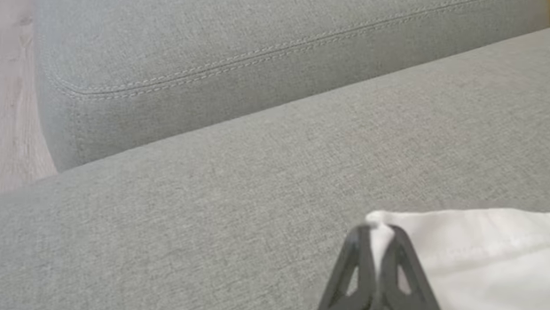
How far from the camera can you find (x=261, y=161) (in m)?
0.253

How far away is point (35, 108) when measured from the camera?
3.251 ft

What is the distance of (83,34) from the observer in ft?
1.455

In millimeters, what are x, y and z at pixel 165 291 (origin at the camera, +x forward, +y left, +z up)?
(195, 46, -59)

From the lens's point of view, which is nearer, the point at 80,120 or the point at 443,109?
the point at 443,109

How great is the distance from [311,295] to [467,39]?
38.6 cm

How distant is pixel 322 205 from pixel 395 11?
294 millimetres

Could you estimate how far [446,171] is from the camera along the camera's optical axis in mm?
215

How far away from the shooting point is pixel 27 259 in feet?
0.748

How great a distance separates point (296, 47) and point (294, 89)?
3.8 centimetres

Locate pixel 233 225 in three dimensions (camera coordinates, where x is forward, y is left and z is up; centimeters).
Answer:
(21.7, 1.9, -3.4)

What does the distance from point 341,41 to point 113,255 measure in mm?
294

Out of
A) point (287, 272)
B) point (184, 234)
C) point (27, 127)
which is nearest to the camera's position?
point (287, 272)

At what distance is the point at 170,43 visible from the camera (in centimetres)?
41.6

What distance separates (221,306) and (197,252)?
0.110ft

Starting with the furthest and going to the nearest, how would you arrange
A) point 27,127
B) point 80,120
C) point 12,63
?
point 12,63
point 27,127
point 80,120

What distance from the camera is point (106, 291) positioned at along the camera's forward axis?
20.2cm

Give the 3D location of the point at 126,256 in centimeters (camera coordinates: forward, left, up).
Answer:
(21.5, 6.7, -4.7)

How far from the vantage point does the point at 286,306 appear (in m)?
0.177

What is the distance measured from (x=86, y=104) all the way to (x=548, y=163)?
36.1cm

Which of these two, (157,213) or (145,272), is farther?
(157,213)

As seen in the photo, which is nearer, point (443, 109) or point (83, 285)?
point (83, 285)

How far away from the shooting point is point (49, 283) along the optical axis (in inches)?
8.38
